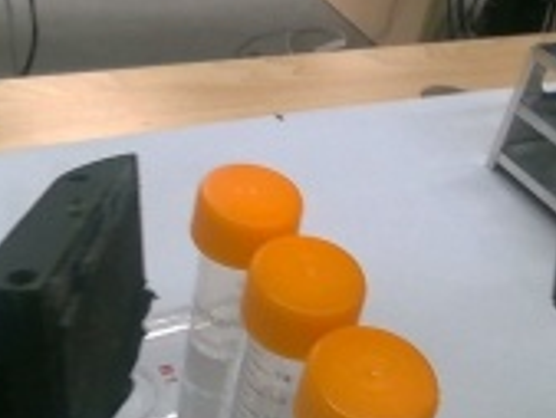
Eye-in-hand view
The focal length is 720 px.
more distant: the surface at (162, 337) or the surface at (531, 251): surface at (531, 251)
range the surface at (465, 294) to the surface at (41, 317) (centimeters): 26.0
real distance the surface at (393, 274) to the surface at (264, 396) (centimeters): 18.6
